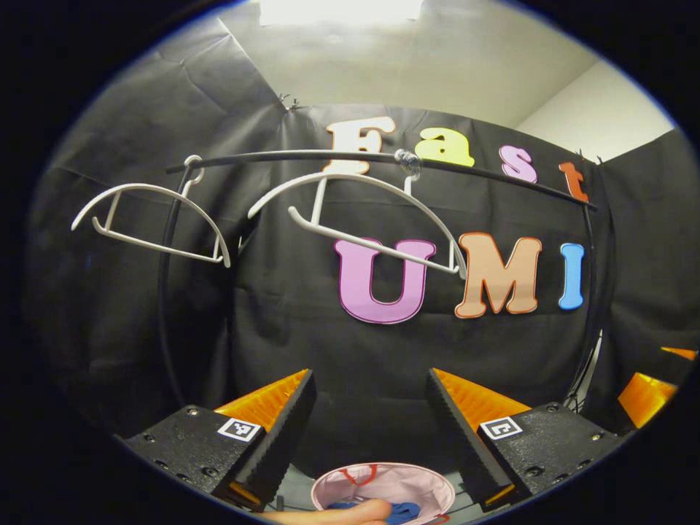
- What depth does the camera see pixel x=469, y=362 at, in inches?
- about 24.5in
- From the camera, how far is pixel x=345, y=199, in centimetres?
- about 72.4cm
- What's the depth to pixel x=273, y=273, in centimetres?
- about 72.5cm
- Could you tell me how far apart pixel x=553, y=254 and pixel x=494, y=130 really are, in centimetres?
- about 63.0cm
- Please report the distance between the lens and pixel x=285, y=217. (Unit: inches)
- about 29.7in
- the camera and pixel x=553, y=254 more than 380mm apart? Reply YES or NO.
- YES
